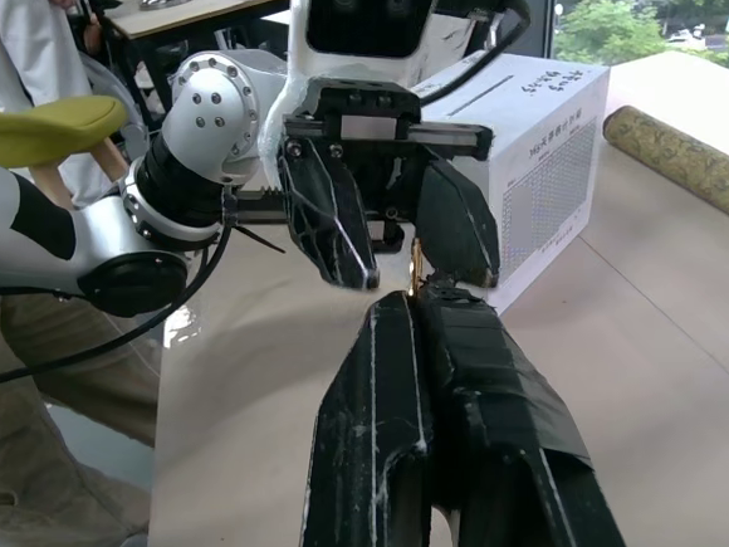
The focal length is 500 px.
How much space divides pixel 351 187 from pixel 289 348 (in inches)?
10.11

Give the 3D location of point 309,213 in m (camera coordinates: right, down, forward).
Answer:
(-0.016, -0.018, 0.147)

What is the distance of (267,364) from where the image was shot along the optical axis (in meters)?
0.37

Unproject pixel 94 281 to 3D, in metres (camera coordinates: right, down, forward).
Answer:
(-0.158, 0.004, 0.289)

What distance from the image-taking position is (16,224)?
25.8cm

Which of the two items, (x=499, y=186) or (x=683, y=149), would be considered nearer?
(x=499, y=186)

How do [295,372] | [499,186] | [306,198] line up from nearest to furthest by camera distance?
[306,198], [499,186], [295,372]

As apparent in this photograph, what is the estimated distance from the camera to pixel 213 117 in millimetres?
248

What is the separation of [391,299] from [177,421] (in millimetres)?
306

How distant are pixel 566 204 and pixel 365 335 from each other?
354 millimetres

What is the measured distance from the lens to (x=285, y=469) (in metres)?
0.31

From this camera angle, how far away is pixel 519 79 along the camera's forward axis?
35.5cm

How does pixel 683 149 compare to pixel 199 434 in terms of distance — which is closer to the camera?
pixel 199 434

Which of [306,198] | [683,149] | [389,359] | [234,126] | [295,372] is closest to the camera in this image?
[389,359]

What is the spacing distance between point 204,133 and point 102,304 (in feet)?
0.42

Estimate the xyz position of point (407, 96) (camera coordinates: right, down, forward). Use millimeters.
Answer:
(14, -57, 160)

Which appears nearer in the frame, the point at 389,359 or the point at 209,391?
the point at 389,359

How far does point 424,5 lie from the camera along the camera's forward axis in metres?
0.15

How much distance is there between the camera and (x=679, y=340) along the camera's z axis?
0.34m

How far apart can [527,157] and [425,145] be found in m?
0.17

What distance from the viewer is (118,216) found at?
29.7 cm

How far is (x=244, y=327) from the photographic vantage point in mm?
405

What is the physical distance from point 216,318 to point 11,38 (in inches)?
48.09
